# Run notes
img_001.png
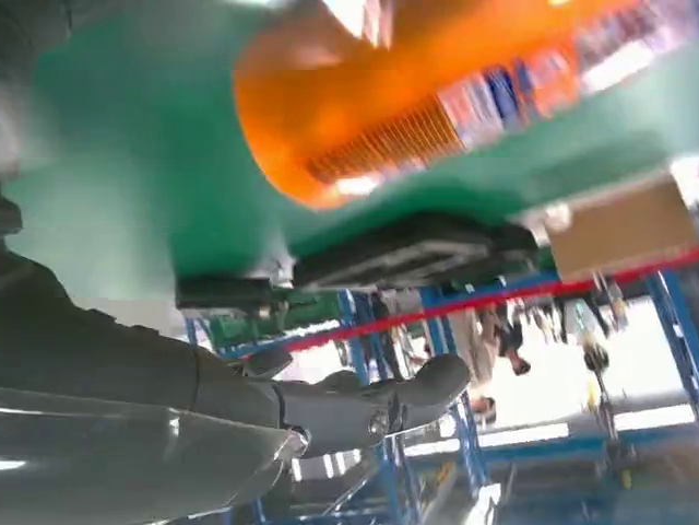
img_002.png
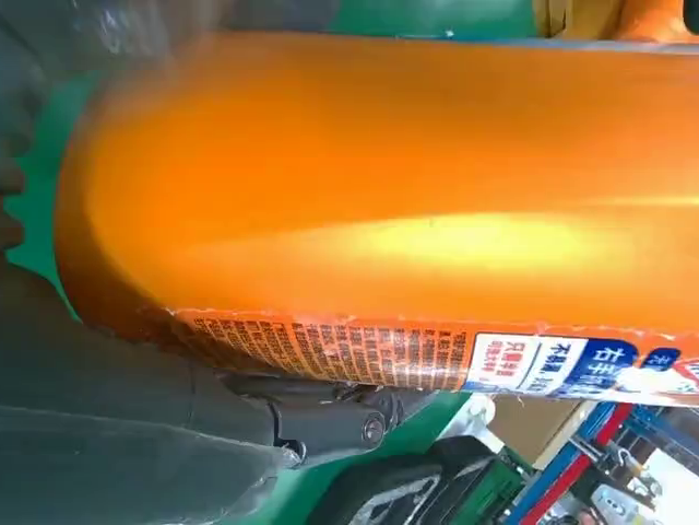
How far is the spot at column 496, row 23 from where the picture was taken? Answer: Looks like 334mm.
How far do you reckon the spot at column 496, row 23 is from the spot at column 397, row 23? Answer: My estimate is 99mm.
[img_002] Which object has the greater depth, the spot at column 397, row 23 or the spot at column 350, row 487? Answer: That would be the spot at column 350, row 487.
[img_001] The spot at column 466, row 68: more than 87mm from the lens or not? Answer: yes
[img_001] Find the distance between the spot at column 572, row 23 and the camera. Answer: Somewhere near 158mm.
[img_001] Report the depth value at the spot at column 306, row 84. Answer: 179mm from the camera.
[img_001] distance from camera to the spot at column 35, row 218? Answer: It's roughly 351mm from the lens.
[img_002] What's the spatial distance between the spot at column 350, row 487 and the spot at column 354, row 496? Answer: They're about 11mm apart.
